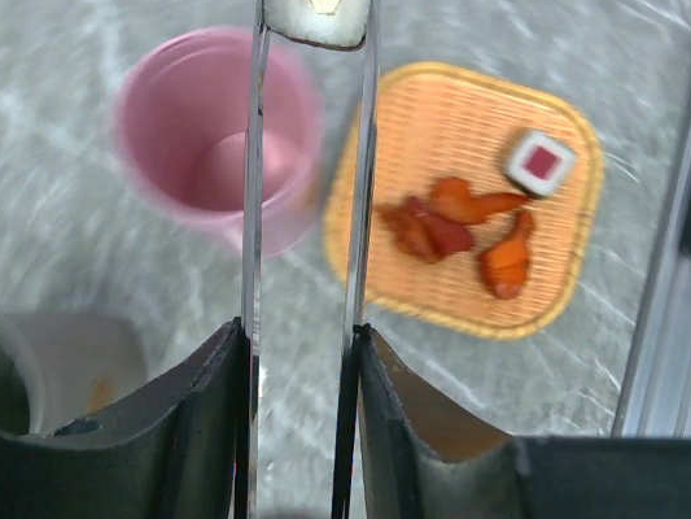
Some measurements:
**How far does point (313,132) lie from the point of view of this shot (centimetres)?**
26.8 centimetres or so.

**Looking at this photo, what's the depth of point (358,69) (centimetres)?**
About 43.2 centimetres from the camera.

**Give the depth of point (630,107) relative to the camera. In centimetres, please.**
The depth is 43.8 centimetres.

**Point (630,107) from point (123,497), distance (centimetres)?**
Close to 49.1 centimetres.

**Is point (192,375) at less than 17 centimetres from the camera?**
Yes

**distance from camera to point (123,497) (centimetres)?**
The depth is 5.5 centimetres.

